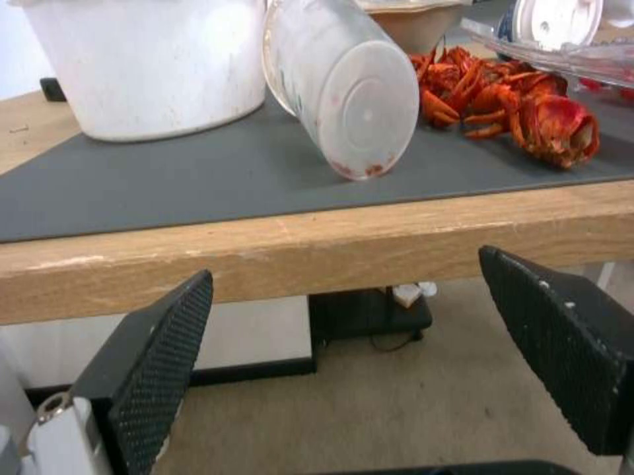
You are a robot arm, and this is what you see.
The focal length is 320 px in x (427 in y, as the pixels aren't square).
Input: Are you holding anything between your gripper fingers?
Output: No, there is nothing held between my gripper fingers.
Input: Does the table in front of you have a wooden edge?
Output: Yes, the table has a light wooden edge.
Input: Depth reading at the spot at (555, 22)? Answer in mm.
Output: 352 mm
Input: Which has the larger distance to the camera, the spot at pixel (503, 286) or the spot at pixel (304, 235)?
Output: the spot at pixel (304, 235)
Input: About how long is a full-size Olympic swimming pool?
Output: 50 metres
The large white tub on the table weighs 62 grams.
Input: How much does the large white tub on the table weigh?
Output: The large white tub weighs 62 grams.
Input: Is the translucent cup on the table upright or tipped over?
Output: The translucent cup is tipped over.
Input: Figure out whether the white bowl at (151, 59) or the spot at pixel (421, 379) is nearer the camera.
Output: the white bowl at (151, 59)
